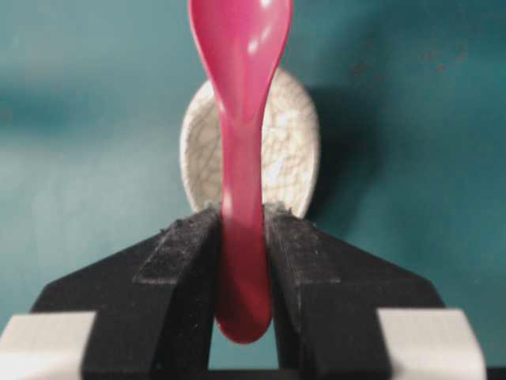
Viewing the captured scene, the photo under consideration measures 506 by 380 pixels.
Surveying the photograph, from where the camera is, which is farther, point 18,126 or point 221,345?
point 18,126

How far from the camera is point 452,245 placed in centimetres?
22.0

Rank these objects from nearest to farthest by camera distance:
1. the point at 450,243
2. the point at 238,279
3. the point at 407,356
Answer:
1. the point at 407,356
2. the point at 238,279
3. the point at 450,243

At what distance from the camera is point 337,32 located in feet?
0.82

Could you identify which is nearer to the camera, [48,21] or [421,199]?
[421,199]

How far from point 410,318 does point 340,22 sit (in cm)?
20.2

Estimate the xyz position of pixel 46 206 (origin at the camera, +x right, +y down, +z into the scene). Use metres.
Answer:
(-0.117, 0.004, 0.296)

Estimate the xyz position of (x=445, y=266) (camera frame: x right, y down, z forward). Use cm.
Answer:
(8.4, 2.9, 21.9)

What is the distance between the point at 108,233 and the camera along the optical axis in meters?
0.28

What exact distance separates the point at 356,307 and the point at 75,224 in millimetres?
231

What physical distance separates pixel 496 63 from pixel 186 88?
0.495ft

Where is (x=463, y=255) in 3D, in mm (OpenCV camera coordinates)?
(91, 24, 217)

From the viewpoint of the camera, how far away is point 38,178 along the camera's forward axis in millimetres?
303

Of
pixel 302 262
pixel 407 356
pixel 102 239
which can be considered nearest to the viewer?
pixel 407 356

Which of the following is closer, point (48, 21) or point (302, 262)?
point (302, 262)

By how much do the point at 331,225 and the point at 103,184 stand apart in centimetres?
12.8

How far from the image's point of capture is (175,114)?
10.84 inches

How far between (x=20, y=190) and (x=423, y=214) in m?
0.23

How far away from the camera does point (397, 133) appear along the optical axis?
0.23m

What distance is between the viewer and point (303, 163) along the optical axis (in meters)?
0.23

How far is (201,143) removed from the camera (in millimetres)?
235

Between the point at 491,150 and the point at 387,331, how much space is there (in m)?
0.17

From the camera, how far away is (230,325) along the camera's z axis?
15.3 centimetres
